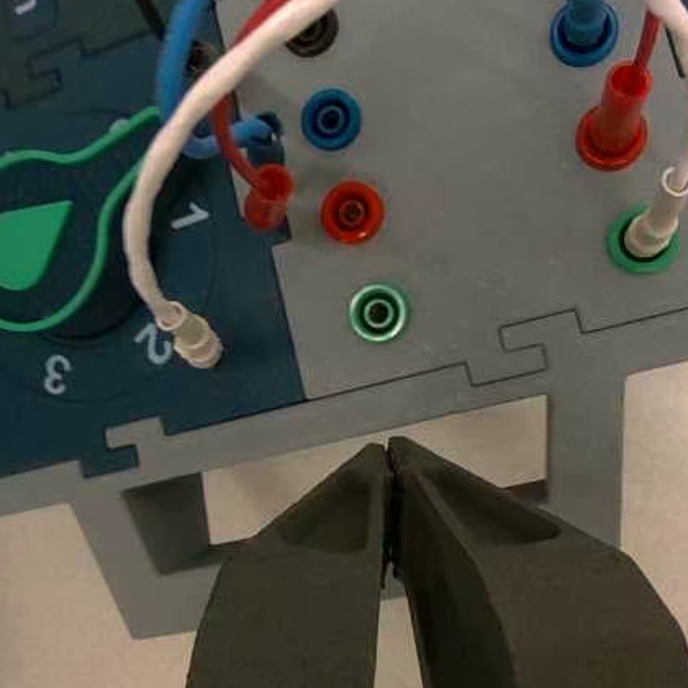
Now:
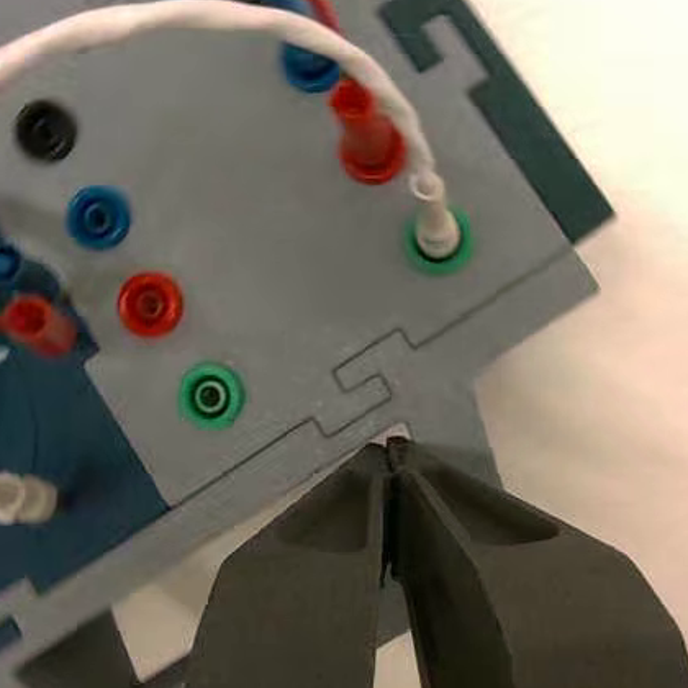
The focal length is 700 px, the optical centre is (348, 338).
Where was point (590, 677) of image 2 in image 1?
on the gripper
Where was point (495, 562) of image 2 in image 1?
on the gripper
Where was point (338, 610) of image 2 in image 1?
on the gripper
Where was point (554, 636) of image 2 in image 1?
on the gripper
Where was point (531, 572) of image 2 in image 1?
on the gripper
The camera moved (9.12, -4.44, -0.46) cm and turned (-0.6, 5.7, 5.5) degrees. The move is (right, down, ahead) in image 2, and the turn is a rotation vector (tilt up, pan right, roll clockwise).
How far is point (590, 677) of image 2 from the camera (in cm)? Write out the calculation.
In image 1: it moves with the camera, so can't triangulate
Depth ≈ 7.0 cm
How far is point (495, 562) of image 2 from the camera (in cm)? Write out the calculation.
In image 1: it moves with the camera, so can't triangulate
Depth ≈ 8.3 cm
